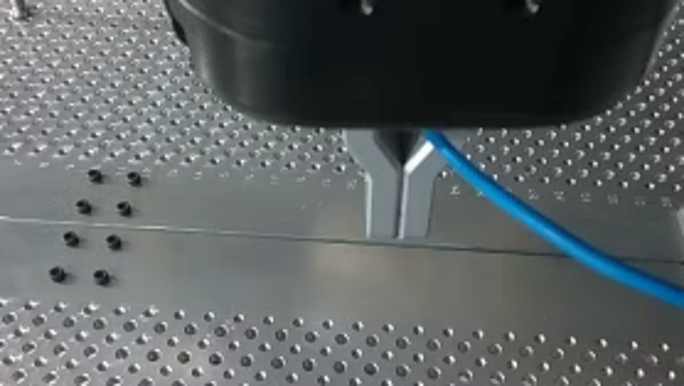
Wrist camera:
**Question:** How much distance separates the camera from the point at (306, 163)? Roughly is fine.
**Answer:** 0.59m.

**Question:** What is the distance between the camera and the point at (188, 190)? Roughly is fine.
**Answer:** 0.57m.

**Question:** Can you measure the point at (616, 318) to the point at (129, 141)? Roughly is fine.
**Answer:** 0.39m.

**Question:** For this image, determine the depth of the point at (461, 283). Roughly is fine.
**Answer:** 0.52m.

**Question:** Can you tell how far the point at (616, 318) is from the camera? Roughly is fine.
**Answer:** 0.51m.

